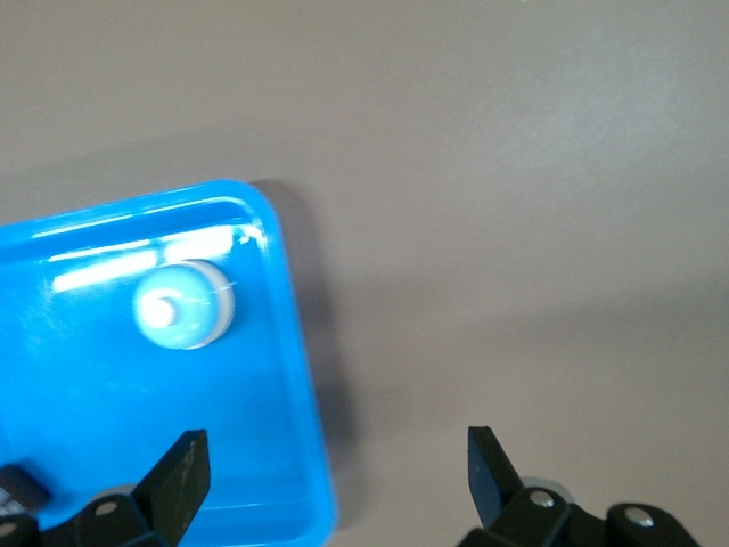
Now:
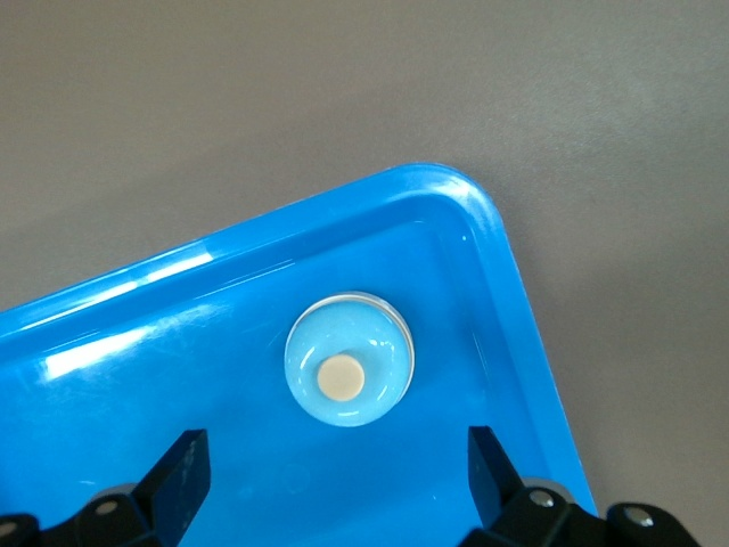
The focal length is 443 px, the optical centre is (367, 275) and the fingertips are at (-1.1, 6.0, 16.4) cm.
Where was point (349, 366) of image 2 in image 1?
[164, 307]
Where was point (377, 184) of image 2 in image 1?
[197, 190]
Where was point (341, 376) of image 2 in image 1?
[158, 313]
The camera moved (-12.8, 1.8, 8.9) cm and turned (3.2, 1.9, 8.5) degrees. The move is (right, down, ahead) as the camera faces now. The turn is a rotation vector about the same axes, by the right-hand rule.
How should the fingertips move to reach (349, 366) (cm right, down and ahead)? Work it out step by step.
Match in image 1: (164, 307)
Lens distortion: small
With the camera's turn undone = (164, 307) rotated by (-3.2, -1.9, -8.5) degrees = (153, 364)
Parallax in x = 153 − 349 = -196 px
Pixels from centre = 153 − 367 = -214 px
Depth = (focal length × move right − pixels from centre × move ahead) / parallax = (443 × (-12.8) − (-214) × 8.9) / (-196) = (-5670.4 − (-1904.6)) / (-196) = -3765.8 / (-196) = 19.2 cm
Right of the camera = (x − centre x) × depth / focal length = (349 − 367) × 19.2 / 443 = -0.8 cm
Down from the camera = (y − centre y) × depth / focal length = (366 − 275) × 19.2 / 443 = 3.9 cm
Offset = (right, down, depth) − fingertips = (-0.8, 3.9, 19.2) − (-1.1, 6.0, 16.4) = (0.3, -2.1, 2.8) cm
Between the fingers? no
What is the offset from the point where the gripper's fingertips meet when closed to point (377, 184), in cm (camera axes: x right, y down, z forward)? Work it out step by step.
Match in image 1: (197, 190)
Lens distortion: small
With the camera's turn undone = (197, 190) rotated by (-3.2, -1.9, -8.5) degrees = (172, 242)
Parallax in x = 172 − 377 = -205 px
Pixels from centre = 172 − 367 = -195 px
Depth = (focal length × move right − pixels from centre × move ahead) / parallax = (443 × (-12.8) − (-195) × 8.9) / (-205) = (-5670.4 − (-1735.5)) / (-205) = -3934.9 / (-205) = 19.2 cm
Right of the camera = (x − centre x) × depth / focal length = (377 − 367) × 19.2 / 443 = 0.4 cm
Down from the camera = (y − centre y) × depth / focal length = (184 − 275) × 19.2 / 443 = -3.9 cm
Offset = (right, down, depth) − fingertips = (0.4, -3.9, 19.2) − (-1.1, 6.0, 16.4) = (1.5, -9.9, 2.8) cm
Between the fingers? no
